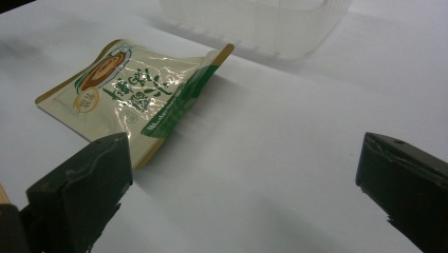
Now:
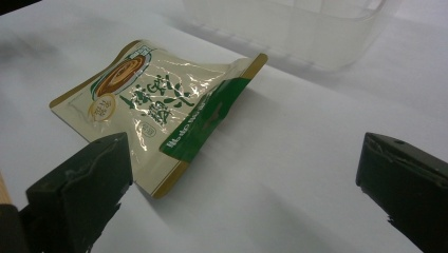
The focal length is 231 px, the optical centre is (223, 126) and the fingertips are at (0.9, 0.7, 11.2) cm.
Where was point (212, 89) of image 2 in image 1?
[187, 78]
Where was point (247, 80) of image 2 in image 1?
[215, 68]
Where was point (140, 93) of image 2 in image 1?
[121, 85]
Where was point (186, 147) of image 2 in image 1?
[163, 128]
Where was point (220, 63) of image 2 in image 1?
[194, 56]
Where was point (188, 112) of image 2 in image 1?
[166, 100]
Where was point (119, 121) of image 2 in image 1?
[103, 111]
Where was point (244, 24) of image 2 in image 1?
[216, 21]
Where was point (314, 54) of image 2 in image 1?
[278, 45]
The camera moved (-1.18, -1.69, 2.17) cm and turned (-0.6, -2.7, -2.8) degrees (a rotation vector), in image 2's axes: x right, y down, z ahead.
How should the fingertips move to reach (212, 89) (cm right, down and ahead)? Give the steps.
Match in image 1: (187, 78)
Lens distortion: small
Corrected for the turn = (187, 78) rotated by (0.6, 2.7, 2.8) degrees = (200, 74)
Shift in y = 74 - 89 = -15 px
Pixels from centre = 74 - 126 = -52 px
Depth = (focal length * move down - pixels from centre * move ahead) / shift = (231 * (-1.69) - (-52) * 2.17) / (-15) = (-390.39 - (-112.84)) / (-15) = -277.55 / (-15) = 18.5 cm
Right of the camera = (x - centre x) * depth / focal length = (212 - 223) * 18.5 / 231 = -0.9 cm
Down from the camera = (y - centre y) * depth / focal length = (89 - 126) * 18.5 / 231 = -3.0 cm
From the fingertips = (right, down, depth) - fingertips = (-0.9, -3.0, 18.5) - (0.9, 0.7, 11.2) = (-1.8, -3.7, 7.3) cm
Between the fingers? no
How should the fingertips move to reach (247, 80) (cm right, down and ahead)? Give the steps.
Match in image 1: (215, 68)
Lens distortion: small
Corrected for the turn = (215, 68) rotated by (0.6, 2.7, 2.8) degrees = (229, 65)
Shift in x = 229 - 247 = -18 px
Pixels from centre = 229 - 223 = 6 px
Depth = (focal length * move right - pixels from centre * move ahead) / shift = (231 * (-1.18) - 6 * 2.17) / (-18) = (-272.58 - 13.02) / (-18) = -285.6 / (-18) = 15.9 cm
Right of the camera = (x - centre x) * depth / focal length = (247 - 223) * 15.9 / 231 = 1.7 cm
Down from the camera = (y - centre y) * depth / focal length = (80 - 126) * 15.9 / 231 = -3.2 cm
From the fingertips = (right, down, depth) - fingertips = (1.7, -3.2, 15.9) - (0.9, 0.7, 11.2) = (0.8, -3.9, 4.7) cm
Between the fingers? no
